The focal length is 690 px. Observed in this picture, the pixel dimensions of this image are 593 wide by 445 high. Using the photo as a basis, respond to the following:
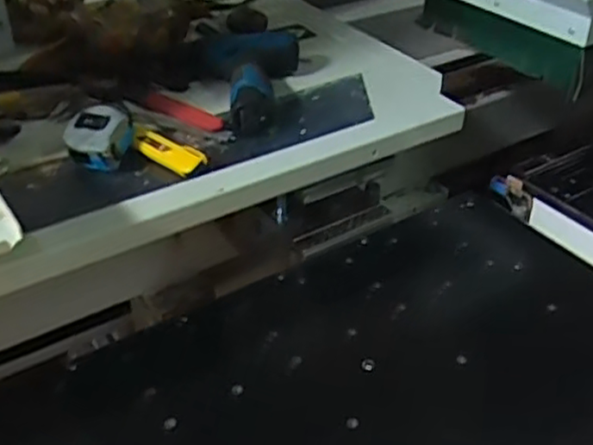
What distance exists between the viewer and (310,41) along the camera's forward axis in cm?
105.1

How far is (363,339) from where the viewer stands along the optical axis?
75.9cm

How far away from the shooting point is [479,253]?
0.86 m

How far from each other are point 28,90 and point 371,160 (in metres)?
0.44

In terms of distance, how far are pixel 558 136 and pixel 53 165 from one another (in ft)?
3.45

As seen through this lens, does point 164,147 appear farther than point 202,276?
No

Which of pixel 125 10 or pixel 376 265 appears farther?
pixel 125 10

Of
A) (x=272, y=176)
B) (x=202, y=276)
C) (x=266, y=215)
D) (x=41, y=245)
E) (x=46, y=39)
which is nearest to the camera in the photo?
(x=41, y=245)

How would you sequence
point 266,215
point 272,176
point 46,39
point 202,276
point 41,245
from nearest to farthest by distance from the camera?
point 41,245
point 272,176
point 266,215
point 46,39
point 202,276

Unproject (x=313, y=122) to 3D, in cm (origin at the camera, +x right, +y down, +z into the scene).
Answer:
(2.1, -12.2, 84.0)

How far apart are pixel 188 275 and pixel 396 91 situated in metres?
0.44

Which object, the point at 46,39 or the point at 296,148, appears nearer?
the point at 296,148

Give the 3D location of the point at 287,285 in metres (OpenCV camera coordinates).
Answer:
(-0.011, 0.074, 0.815)

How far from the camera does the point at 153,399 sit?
26.84 inches

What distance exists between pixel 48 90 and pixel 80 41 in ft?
0.44

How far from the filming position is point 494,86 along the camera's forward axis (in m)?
1.29

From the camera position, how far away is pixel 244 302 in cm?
78.3

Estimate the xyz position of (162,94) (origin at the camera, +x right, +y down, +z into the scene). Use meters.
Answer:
(-0.170, -0.163, 0.885)

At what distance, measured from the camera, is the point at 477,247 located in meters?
0.87

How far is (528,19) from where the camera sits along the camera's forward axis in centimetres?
85.9

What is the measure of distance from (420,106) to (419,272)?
293 millimetres

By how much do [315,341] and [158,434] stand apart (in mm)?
192

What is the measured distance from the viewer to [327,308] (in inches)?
30.79
